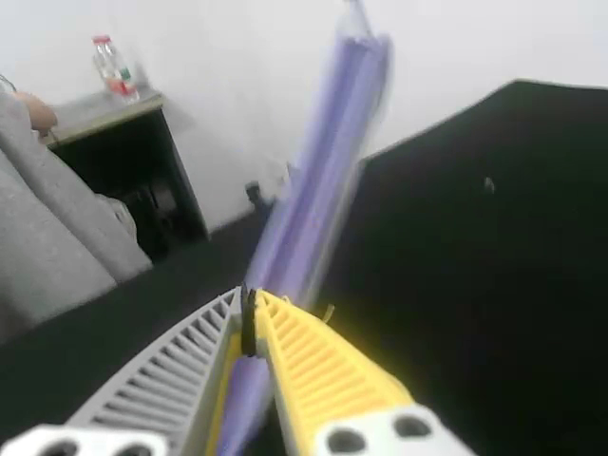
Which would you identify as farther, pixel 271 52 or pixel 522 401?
pixel 271 52

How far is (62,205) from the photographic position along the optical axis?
0.54m

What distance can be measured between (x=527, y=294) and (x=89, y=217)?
19.90 inches

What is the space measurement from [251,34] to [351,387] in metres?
1.20

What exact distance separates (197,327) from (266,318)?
18 millimetres

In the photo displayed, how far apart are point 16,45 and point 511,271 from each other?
153.2 centimetres

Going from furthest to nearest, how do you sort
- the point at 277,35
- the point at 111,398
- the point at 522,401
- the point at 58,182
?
1. the point at 277,35
2. the point at 58,182
3. the point at 522,401
4. the point at 111,398

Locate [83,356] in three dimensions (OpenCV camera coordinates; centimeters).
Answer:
(-18.4, 11.8, 38.1)

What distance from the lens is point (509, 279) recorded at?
0.34 meters

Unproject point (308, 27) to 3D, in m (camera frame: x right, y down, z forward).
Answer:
(0.035, -0.440, 0.981)

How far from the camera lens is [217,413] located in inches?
3.81

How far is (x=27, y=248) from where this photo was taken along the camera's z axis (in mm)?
501

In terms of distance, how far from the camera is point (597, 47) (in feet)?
1.89

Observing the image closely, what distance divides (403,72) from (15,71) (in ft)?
3.95

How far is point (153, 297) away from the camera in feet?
1.40

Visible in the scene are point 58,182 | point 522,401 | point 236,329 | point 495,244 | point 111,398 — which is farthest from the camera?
point 58,182

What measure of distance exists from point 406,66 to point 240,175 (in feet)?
2.87

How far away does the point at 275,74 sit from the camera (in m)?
1.16

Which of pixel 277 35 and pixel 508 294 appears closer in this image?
pixel 508 294

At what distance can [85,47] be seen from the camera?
1425mm

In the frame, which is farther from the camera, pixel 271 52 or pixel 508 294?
pixel 271 52

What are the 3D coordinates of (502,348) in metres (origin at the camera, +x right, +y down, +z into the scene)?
(0.139, 0.084, 0.288)

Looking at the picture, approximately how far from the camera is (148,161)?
148.7cm
